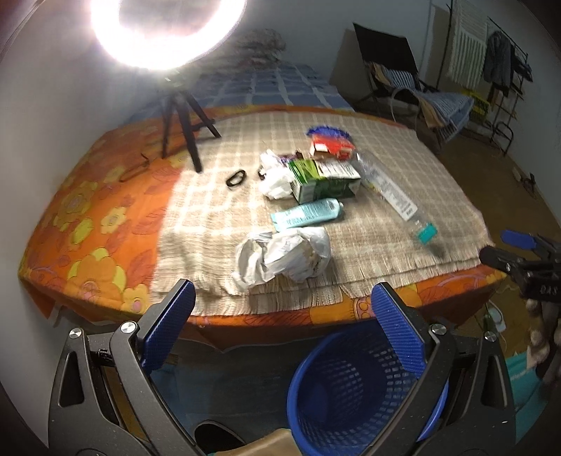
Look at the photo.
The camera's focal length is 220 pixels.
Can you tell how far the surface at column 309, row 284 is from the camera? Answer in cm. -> 25.8 centimeters.
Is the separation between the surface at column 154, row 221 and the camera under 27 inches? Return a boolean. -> True
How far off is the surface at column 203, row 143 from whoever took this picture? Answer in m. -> 0.457 meters.
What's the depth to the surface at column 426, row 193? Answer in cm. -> 38.5 centimeters.
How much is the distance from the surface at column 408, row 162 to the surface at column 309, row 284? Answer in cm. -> 41.5 centimeters.
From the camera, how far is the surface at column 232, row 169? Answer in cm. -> 39.2 centimeters.
